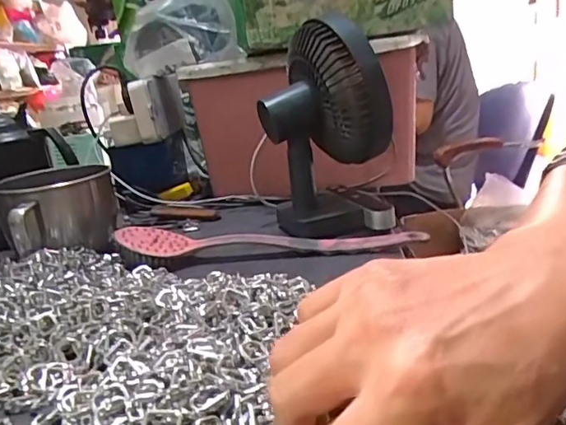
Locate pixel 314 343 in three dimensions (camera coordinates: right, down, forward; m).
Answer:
(0.013, 0.052, 0.212)

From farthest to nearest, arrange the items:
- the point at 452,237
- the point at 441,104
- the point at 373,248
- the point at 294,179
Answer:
the point at 441,104 → the point at 452,237 → the point at 294,179 → the point at 373,248

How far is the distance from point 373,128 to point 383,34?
0.223 m

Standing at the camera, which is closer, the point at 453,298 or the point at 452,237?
the point at 453,298

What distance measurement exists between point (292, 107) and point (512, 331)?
0.409 meters

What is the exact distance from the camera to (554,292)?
19.6 cm

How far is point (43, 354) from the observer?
387mm

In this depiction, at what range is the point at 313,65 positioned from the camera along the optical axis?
1.791 ft

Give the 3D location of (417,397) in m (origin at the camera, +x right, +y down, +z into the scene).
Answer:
(0.044, 0.060, 0.175)

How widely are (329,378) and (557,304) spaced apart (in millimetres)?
85

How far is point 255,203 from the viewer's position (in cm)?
75.0

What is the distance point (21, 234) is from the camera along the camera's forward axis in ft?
1.801

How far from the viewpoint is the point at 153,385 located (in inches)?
12.28

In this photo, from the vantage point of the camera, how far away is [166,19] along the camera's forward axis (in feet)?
2.349

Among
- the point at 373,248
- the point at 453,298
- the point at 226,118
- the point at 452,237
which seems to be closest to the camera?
the point at 453,298

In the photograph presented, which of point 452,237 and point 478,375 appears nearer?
point 478,375

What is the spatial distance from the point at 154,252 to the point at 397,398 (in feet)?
1.348

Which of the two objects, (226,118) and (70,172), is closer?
(70,172)

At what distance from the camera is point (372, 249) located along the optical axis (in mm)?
533

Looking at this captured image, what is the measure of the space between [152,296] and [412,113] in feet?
1.619

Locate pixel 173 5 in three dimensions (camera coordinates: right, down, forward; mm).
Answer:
(-149, -283, 722)

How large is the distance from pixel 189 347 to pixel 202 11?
1.702 ft

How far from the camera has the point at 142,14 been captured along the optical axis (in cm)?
77.0
